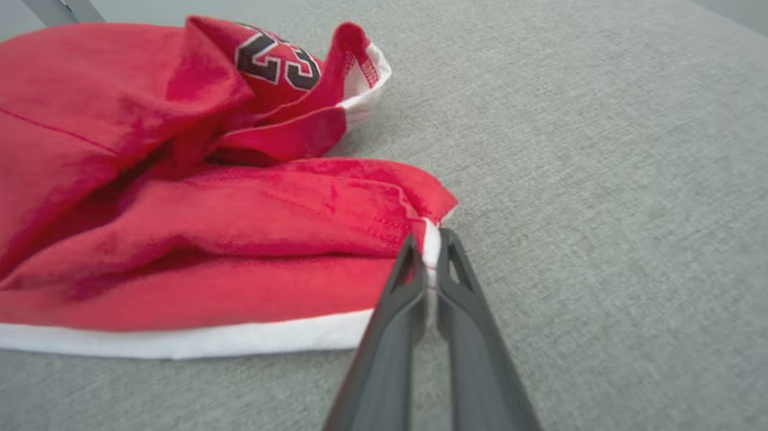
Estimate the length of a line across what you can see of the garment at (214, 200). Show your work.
True size ≈ 12.0 cm
Edges: (214, 19), (214, 355)
Size in the image = 355 - 19 = 336 px
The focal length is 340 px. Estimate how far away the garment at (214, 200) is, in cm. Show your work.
Depth = focal length * true size / size in the image = 340 * 12.0 / 336 = 12.1 cm
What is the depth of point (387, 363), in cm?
6.4
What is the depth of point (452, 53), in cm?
20.0
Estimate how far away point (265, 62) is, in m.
0.137
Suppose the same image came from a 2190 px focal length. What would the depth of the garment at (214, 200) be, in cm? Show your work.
Depth = focal length * true size / size in the image = 2190 * 12.0 / 336 = 78.2 cm
